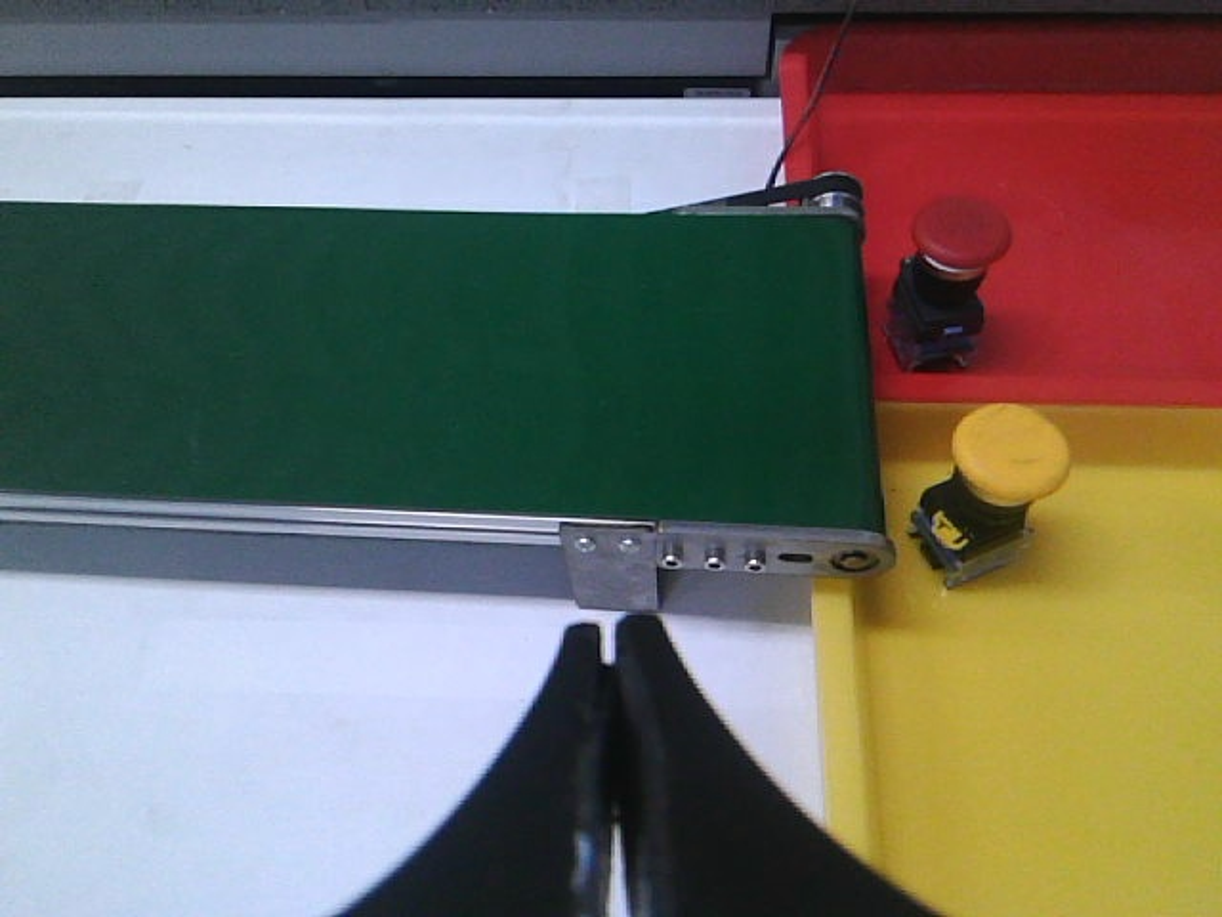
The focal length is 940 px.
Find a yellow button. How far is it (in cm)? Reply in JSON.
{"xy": [1012, 457], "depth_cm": 31.8}
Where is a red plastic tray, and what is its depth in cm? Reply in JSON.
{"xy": [1083, 125], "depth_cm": 51.8}
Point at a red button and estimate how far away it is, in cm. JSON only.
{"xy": [961, 234], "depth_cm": 37.6}
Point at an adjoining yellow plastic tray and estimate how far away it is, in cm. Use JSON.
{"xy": [1024, 717], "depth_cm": 34.4}
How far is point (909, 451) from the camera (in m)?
0.406
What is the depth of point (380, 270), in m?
0.392
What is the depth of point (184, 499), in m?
0.337
